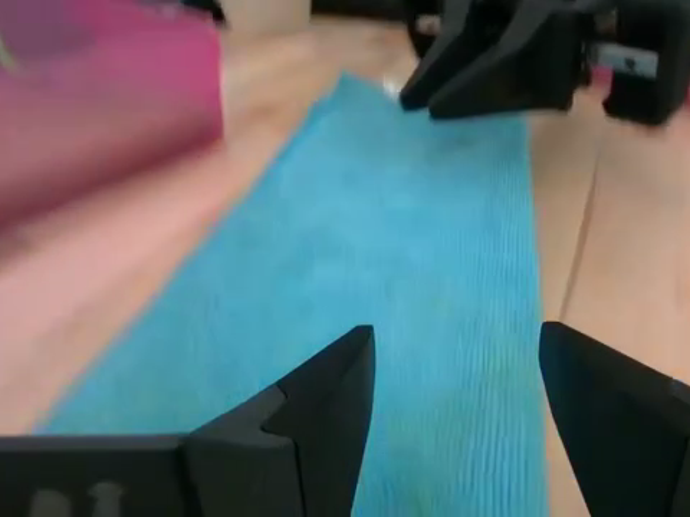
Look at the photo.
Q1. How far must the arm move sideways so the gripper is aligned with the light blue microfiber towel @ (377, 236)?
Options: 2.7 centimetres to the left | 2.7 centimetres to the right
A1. 2.7 centimetres to the left

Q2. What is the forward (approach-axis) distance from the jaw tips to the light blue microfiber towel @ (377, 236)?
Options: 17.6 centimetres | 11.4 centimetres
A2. 11.4 centimetres

